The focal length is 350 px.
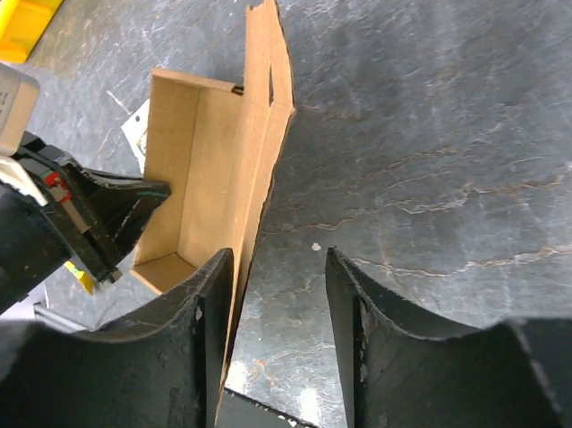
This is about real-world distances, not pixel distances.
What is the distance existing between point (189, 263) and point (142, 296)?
0.14 metres

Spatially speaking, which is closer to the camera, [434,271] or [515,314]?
[515,314]

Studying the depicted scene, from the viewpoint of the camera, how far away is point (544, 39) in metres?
0.17

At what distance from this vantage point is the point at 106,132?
1.448 feet

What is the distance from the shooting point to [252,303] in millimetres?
314

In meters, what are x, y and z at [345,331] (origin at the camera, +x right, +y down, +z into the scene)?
(0.019, 0.036, 0.109)

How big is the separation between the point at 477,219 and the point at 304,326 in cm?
15.2

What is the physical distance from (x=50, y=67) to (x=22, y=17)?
0.227 feet

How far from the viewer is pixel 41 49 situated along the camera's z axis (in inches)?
21.25

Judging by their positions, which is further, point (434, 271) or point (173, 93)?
point (173, 93)

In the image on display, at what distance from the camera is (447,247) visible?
0.21 metres

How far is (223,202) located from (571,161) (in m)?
0.24

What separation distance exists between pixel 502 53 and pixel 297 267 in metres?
0.19

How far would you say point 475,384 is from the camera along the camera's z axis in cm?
4.4

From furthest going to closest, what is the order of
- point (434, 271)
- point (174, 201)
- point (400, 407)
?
point (174, 201), point (434, 271), point (400, 407)

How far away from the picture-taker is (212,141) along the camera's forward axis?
0.31 metres

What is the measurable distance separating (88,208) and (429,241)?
0.710ft

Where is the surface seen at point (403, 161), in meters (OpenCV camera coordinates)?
(0.072, -0.032, 0.217)

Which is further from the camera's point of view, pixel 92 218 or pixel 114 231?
pixel 114 231

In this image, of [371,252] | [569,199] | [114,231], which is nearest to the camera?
[569,199]

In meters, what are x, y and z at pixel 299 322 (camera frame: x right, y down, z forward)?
(0.010, 0.087, 0.283)

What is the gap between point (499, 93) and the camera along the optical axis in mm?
182

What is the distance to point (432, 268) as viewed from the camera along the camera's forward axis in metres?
0.21
